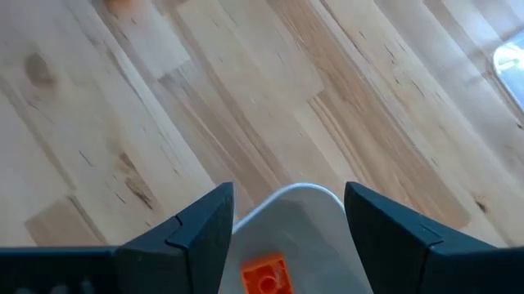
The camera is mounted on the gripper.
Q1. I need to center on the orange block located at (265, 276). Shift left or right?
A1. Hmm, left.

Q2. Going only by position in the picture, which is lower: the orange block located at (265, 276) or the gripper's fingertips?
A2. The orange block located at (265, 276) is lower in the picture.

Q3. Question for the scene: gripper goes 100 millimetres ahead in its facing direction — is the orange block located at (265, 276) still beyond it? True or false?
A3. False.

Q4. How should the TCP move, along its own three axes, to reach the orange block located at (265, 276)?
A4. Move 12 millimetres to the left, 100 millimetres down and 52 millimetres forward.

